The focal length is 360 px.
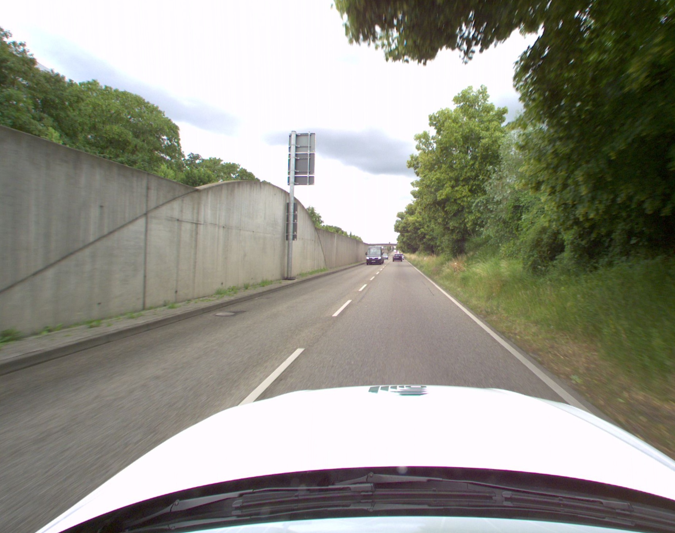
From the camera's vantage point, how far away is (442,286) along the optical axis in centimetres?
1574

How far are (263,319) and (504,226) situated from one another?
12.3m

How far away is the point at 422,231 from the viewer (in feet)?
128

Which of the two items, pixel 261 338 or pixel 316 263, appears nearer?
pixel 261 338

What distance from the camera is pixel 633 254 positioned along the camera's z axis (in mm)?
6824

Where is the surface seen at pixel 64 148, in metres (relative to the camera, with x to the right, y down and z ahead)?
(-4.87, -2.15, 7.27)

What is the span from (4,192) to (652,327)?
962 cm

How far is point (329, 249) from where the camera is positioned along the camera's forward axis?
31.2 meters

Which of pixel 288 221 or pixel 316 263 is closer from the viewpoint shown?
pixel 288 221

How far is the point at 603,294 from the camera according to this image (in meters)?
5.44

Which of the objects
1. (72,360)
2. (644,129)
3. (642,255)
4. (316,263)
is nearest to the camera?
(644,129)

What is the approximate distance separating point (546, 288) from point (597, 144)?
4.73 m

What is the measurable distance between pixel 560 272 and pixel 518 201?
23.5 ft

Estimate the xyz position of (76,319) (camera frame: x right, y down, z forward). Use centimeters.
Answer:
(-483, 97, 769)

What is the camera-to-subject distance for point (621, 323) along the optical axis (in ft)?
15.1

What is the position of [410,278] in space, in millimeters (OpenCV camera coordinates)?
(4528, 691, 20852)

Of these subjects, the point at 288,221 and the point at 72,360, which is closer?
the point at 72,360

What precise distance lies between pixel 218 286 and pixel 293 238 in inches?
282

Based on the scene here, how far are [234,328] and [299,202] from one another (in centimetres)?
1511

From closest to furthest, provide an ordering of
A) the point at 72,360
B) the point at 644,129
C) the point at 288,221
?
the point at 644,129 → the point at 72,360 → the point at 288,221

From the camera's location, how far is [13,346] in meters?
6.14

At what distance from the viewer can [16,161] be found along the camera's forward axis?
6.48 metres

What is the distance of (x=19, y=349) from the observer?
19.6ft
